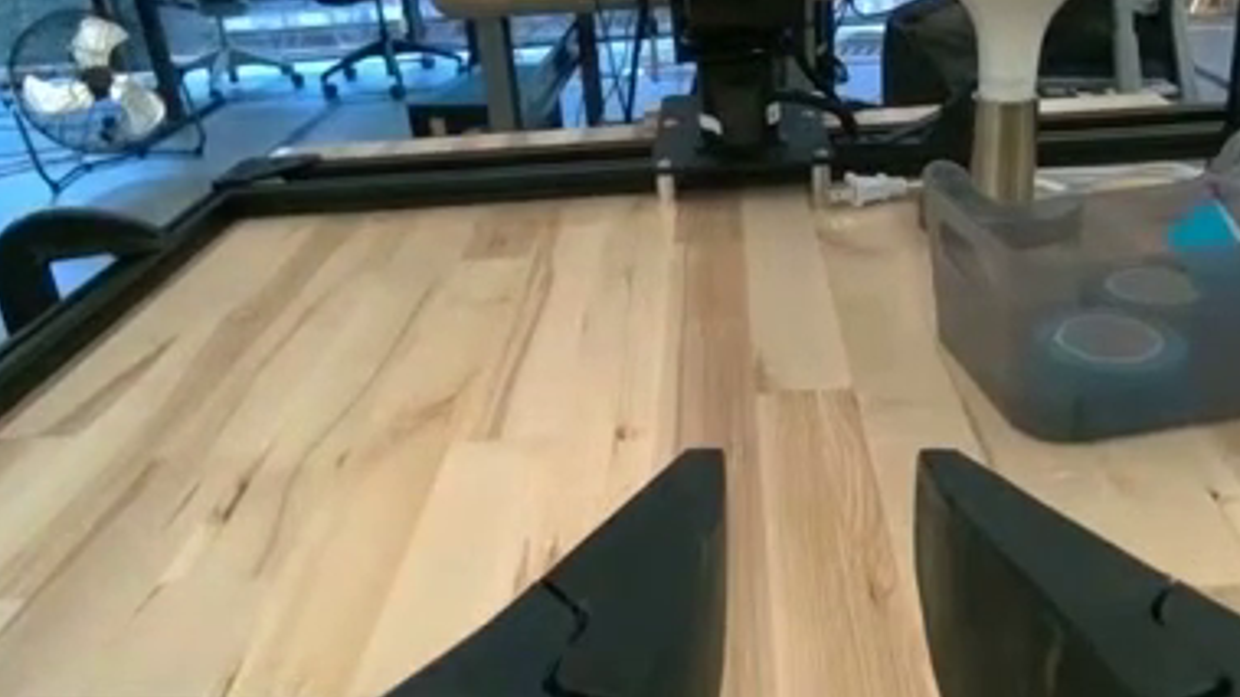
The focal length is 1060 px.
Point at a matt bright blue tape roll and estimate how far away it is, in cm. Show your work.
Pixel: (1104, 361)
Edge pixels: (1022, 374), (1186, 374)
Apparent span = 1186 - 1022 = 164 px
Physical span ≈ 6.5 cm
Depth = focal length · physical span / apparent span = 1060 · 6.5 / 164 = 42.0 cm
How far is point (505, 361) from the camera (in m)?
0.520
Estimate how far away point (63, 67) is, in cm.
393.9
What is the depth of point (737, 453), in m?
0.432
